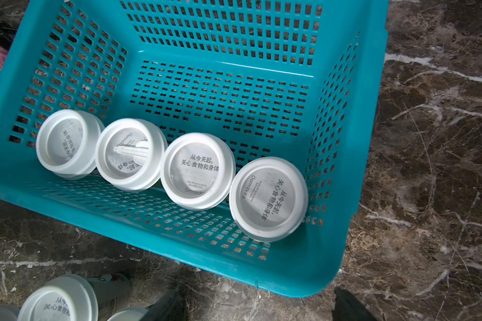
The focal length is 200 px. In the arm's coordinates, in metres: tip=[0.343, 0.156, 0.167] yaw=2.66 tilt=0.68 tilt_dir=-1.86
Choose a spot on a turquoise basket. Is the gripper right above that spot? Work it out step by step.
Turquoise basket: at (258, 72)
Going straight down, the gripper lands at: (267, 274)
Error right in the picture ≈ -0.020 m
Error up in the picture ≈ 0.226 m
Picture right, in the arm's axes = (cos(yaw), sin(yaw)) = (cos(2.66), sin(2.66)) = (-0.886, 0.463)
Picture up, in the arm's axes = (-sin(yaw), cos(yaw)) = (-0.463, -0.886)
Move = error right * picture right + error up * picture up = -0.020 * (-0.886, 0.463) + 0.226 * (-0.463, -0.886) = (-0.087, -0.209) m
Target = tip + move = (0.343, 0.156) + (-0.087, -0.209) = (0.256, -0.053) m
Length of the move = sqrt((-0.087)^2 + (-0.209)^2) = 0.226 m
Lined up (within 0.02 m)? 0.226 >= 0.02, so no
